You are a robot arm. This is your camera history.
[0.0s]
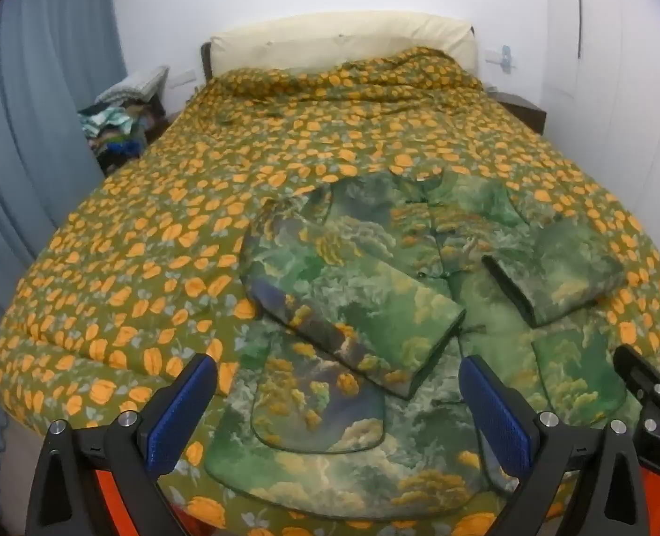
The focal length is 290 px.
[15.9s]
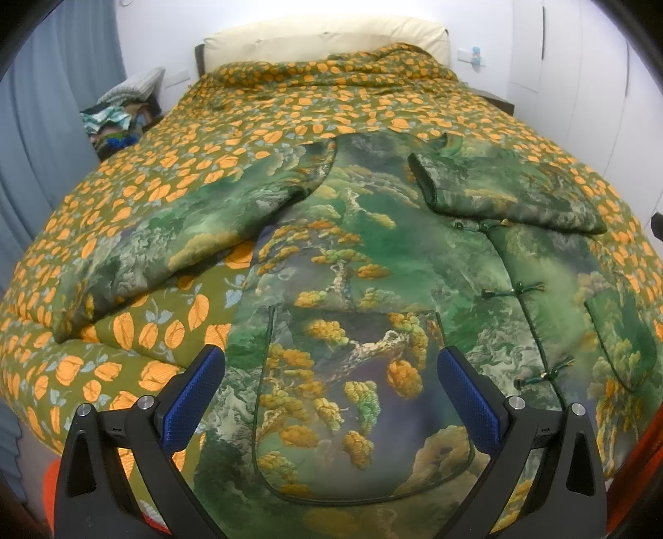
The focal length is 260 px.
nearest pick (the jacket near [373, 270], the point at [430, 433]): the point at [430, 433]
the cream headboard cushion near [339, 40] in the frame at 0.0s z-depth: 126.1 centimetres
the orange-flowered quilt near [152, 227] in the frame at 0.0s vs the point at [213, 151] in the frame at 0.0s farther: the point at [213, 151] in the frame at 0.0s
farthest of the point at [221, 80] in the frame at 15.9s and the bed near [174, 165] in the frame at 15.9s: the point at [221, 80] in the frame at 15.9s
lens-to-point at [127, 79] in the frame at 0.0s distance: 132.5 centimetres
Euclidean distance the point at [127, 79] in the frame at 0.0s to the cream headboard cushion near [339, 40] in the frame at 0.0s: 148.4 centimetres
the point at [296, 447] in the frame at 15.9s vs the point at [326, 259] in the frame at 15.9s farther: the point at [326, 259] in the frame at 15.9s
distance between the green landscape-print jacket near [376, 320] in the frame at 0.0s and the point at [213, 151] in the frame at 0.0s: 84.7 centimetres
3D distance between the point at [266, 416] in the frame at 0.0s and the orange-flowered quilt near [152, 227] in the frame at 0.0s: 54.3 centimetres
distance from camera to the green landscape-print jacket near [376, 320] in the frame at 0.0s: 32.7 centimetres
